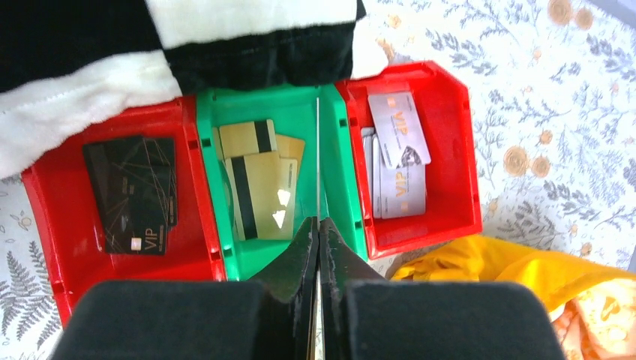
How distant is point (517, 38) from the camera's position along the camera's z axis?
397 mm

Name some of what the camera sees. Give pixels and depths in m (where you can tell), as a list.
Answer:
- edge-on card (318, 150)
- gold cards (258, 184): 0.330 m
- green bin (300, 112): 0.338 m

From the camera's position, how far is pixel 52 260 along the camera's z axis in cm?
23.2

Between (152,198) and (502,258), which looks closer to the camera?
(152,198)

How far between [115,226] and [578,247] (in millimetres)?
568

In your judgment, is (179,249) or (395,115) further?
(395,115)

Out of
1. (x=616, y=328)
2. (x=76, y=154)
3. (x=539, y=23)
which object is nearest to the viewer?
(x=76, y=154)

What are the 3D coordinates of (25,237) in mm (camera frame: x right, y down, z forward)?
(-269, 49, 292)

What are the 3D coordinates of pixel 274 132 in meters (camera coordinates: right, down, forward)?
(-0.048, -0.053, 0.334)

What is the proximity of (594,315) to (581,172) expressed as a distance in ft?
0.66

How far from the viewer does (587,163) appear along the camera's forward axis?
437 mm

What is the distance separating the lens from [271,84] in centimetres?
27.5

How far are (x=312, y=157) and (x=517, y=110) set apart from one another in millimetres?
271

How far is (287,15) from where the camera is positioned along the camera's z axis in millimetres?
230

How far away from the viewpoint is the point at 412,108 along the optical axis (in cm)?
36.1

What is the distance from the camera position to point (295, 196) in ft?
1.12

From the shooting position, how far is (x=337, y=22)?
0.25 meters

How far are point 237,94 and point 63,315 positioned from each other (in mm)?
214
